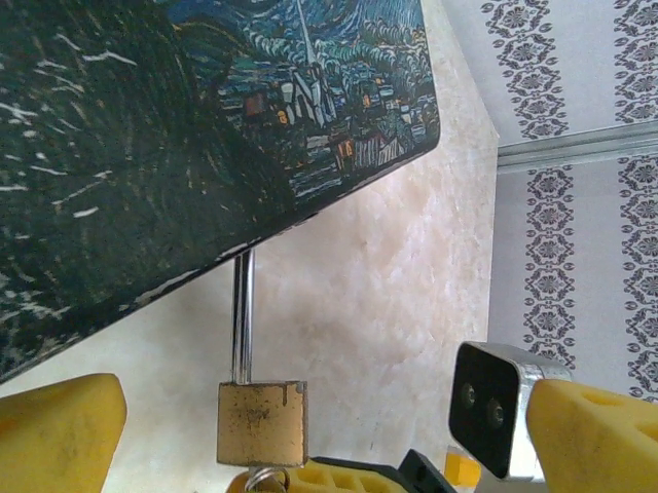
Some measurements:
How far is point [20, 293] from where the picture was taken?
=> 5.8 centimeters
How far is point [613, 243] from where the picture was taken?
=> 61.5 centimeters
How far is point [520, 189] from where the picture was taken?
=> 72.6 centimeters
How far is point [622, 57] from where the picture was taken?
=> 52.5 centimeters
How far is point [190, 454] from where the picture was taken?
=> 17.8 centimeters
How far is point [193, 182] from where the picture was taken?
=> 8.3 centimeters
